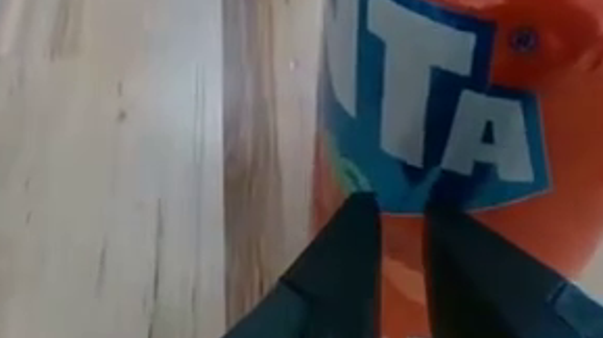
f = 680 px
**depth from camera for pixel (526, 124)
(Unit: millimeters)**
90 millimeters

**Find the distance between pixel (172, 99) and pixel (13, 297). (Unit: millimeters)**
75 millimeters

**Checking: how far is pixel (259, 172) from my camera right now? (Unit: millimeters)**
201 millimeters

